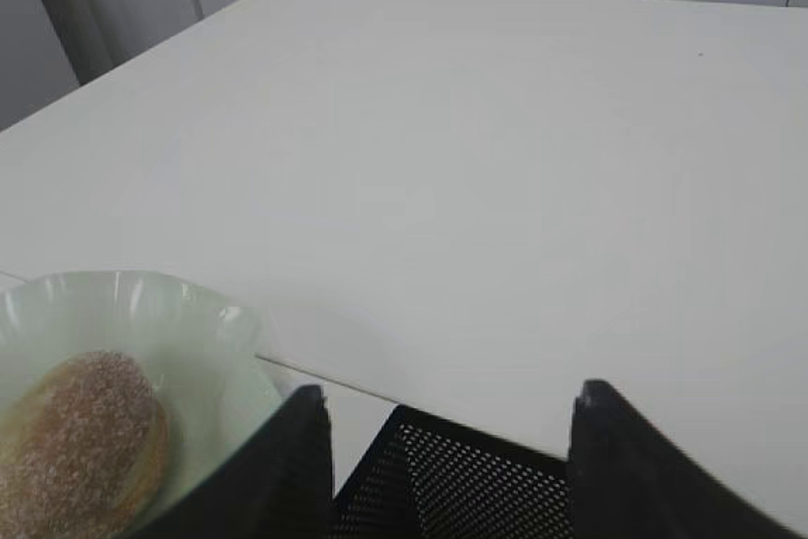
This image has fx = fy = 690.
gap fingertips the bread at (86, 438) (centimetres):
21.3
